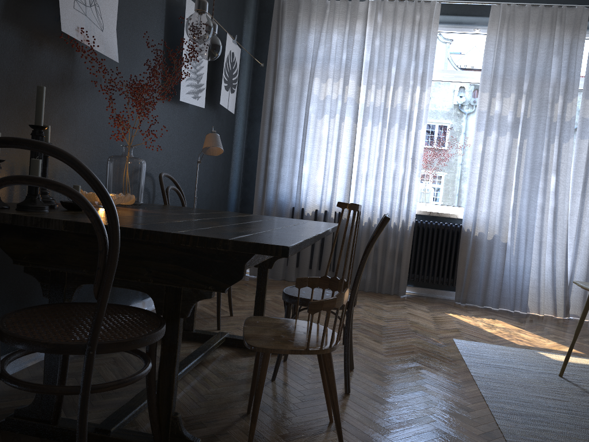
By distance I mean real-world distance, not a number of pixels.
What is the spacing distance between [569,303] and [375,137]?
232cm

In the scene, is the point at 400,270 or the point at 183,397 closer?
the point at 183,397

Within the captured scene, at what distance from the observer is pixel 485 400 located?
236cm

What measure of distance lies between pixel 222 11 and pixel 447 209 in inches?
112

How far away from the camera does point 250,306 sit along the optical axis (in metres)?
3.82

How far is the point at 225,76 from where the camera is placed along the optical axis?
13.6 feet

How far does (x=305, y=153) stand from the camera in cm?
505

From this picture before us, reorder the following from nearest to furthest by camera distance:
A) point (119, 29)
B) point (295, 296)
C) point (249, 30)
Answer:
point (295, 296)
point (119, 29)
point (249, 30)

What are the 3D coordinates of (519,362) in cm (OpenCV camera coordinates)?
(134, 79, 304)

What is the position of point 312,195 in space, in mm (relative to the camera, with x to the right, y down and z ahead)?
(178, -326, 5017)

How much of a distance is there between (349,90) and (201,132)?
1660 millimetres

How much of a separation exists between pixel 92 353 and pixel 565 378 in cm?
260

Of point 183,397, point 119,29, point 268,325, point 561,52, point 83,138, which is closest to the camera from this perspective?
point 268,325

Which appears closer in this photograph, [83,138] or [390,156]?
[83,138]

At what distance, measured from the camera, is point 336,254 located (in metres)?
5.02

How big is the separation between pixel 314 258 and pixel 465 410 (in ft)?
9.56

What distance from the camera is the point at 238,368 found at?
246 cm

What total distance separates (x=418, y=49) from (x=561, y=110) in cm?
140

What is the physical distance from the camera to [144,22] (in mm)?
2961

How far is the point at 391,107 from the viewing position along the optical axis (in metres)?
4.81

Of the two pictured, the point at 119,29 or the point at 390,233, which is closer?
the point at 119,29

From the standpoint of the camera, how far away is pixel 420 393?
237cm

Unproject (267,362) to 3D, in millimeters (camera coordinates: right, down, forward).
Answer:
(-89, 436, 1670)
